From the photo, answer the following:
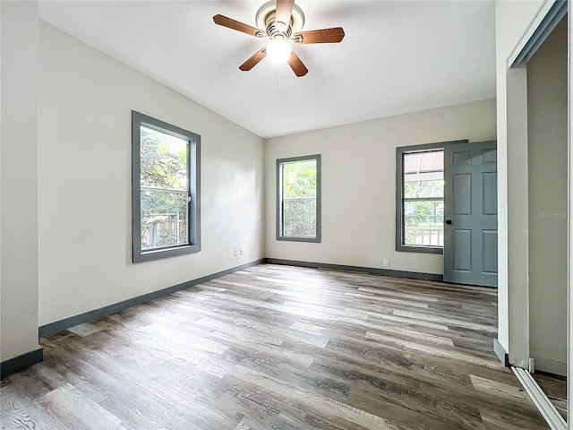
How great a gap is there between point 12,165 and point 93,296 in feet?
4.68

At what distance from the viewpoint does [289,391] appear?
142 cm

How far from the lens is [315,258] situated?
15.7 feet

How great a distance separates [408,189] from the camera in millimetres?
4066

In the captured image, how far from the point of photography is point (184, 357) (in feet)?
5.80

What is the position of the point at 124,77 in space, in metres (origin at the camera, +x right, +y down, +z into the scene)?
(-1.82, -1.54, 2.68)

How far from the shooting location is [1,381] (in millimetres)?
1497

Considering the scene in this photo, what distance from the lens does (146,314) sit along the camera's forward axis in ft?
8.31

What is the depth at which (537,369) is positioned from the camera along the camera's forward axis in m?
1.62

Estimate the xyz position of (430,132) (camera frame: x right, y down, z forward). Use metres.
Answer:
(2.33, -1.34, 3.87)

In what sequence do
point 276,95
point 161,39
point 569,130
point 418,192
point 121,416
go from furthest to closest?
point 418,192, point 276,95, point 161,39, point 121,416, point 569,130

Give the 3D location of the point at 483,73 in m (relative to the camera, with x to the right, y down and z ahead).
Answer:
(2.34, -1.68, 2.85)

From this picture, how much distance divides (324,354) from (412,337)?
32.8 inches

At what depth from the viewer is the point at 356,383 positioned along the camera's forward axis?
1490 mm

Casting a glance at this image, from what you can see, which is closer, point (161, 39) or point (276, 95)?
point (161, 39)

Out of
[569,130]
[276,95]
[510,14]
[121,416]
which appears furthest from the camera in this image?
[276,95]

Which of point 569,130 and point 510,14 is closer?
point 569,130

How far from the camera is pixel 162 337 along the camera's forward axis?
2061 millimetres

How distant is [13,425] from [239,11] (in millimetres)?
3033

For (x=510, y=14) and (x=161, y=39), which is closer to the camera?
(x=510, y=14)

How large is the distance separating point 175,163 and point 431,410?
3669mm

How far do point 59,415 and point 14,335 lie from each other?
30.7 inches

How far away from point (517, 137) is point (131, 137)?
11.8ft
